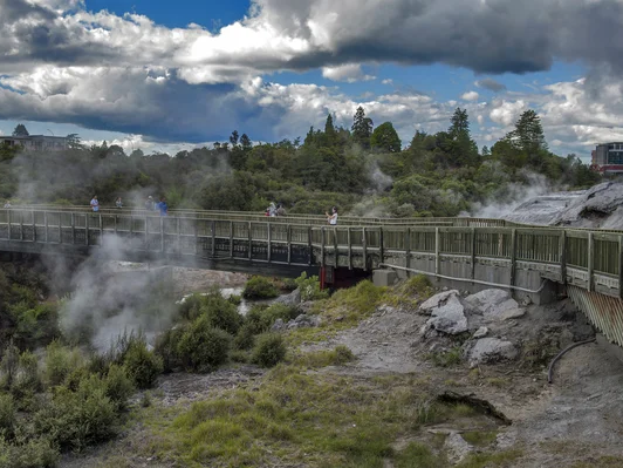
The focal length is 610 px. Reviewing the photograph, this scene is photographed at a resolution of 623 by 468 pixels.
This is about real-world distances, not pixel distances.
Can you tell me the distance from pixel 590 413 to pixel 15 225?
114 feet

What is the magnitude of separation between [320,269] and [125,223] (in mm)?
12914

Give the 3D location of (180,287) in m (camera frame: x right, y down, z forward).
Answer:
(-9.86, 4.07, 46.05)

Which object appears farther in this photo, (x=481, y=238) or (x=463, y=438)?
(x=481, y=238)

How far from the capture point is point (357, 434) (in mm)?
12598

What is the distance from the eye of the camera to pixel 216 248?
28014mm

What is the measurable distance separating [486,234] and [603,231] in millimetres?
3481

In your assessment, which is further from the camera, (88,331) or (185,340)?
(88,331)

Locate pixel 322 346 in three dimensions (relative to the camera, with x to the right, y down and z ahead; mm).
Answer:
(346, 3509, 19083)

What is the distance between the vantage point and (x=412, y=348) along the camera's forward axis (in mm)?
17425

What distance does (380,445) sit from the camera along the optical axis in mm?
12001

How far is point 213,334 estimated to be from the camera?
19481 mm

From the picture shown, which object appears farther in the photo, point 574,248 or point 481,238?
point 481,238

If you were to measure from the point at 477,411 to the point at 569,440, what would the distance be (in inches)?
105

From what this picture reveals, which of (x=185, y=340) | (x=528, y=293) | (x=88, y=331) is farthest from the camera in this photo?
(x=88, y=331)

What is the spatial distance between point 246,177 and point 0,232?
1579 inches

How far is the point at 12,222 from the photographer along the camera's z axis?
1462 inches

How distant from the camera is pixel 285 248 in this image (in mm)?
25864

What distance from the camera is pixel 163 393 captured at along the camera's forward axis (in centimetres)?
1667

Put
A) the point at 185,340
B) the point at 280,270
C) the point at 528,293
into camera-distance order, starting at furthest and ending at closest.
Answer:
the point at 280,270 > the point at 185,340 > the point at 528,293

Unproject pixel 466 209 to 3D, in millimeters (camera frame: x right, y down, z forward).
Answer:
(16888, -2675, 66762)

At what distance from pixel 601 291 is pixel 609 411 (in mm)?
2259

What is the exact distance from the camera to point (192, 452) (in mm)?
12402
